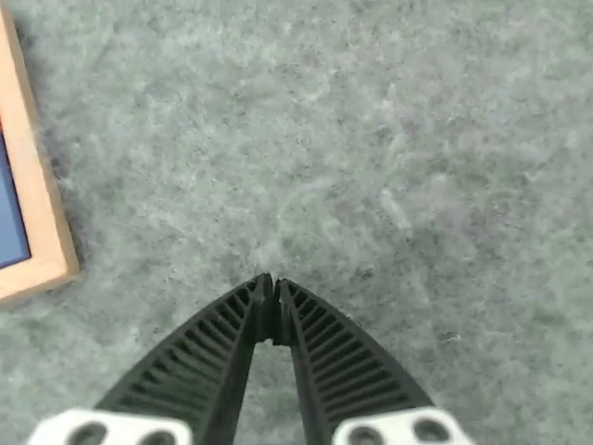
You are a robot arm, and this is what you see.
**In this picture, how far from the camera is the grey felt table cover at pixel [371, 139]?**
16.3 centimetres

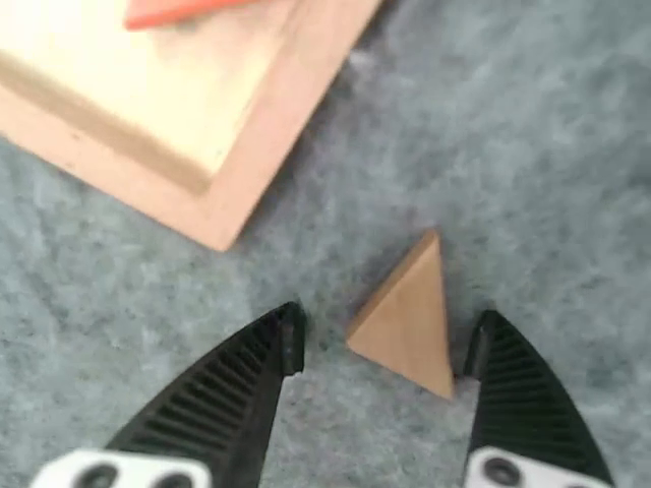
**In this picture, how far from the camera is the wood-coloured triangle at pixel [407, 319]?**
11.6 centimetres

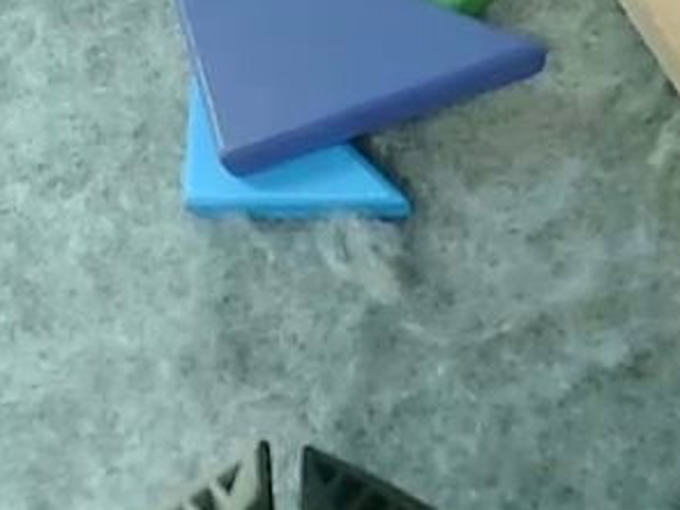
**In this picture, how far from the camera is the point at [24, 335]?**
16.4 centimetres

